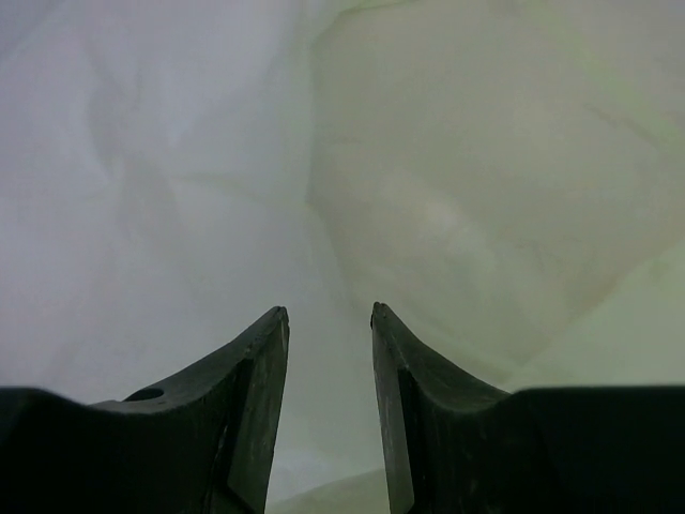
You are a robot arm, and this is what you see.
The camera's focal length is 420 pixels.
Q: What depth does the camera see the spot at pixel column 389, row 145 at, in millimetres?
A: That's 230 millimetres.
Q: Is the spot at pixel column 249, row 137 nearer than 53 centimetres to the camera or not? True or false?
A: true
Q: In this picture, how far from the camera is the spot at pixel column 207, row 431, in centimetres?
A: The camera is 6 centimetres from the spot at pixel column 207, row 431.
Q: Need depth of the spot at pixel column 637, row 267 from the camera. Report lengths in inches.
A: Estimated at 8 inches.
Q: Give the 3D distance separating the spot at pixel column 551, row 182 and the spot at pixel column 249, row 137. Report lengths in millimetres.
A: ~169 millimetres
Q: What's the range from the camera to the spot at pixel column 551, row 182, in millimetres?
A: It's about 216 millimetres away.
